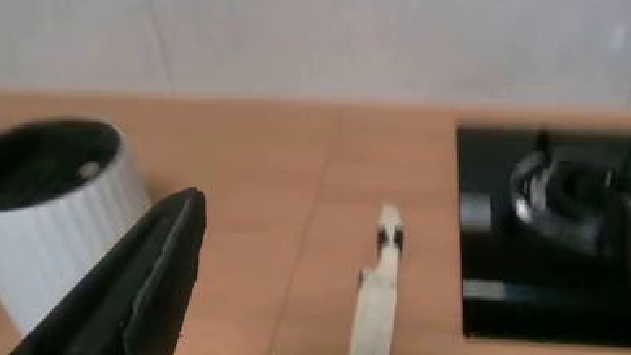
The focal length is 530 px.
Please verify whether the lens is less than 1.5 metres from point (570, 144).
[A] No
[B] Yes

[B]

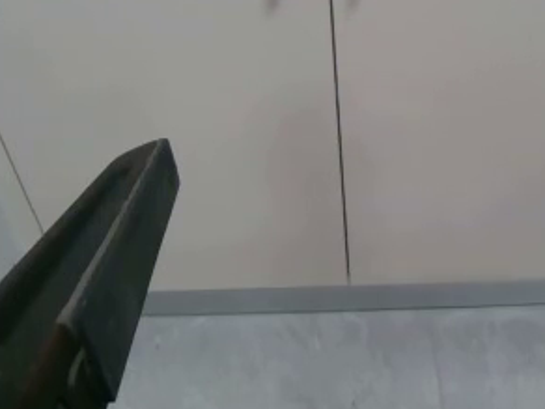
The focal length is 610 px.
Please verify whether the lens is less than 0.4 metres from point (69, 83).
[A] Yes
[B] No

[B]

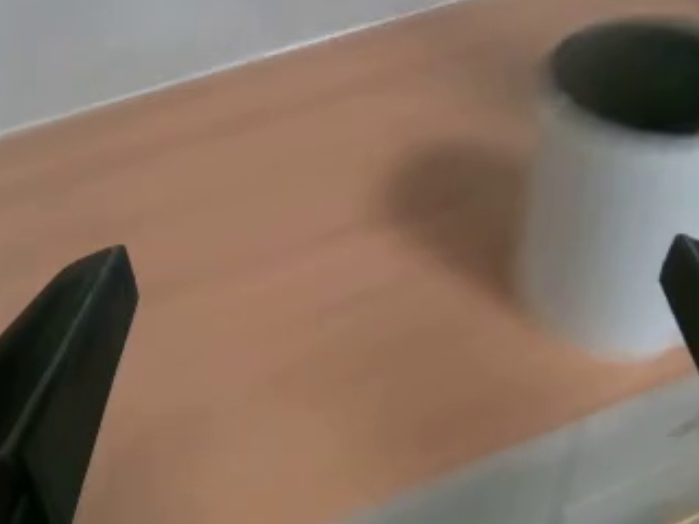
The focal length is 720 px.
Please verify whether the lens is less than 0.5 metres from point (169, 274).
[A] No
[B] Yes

[A]

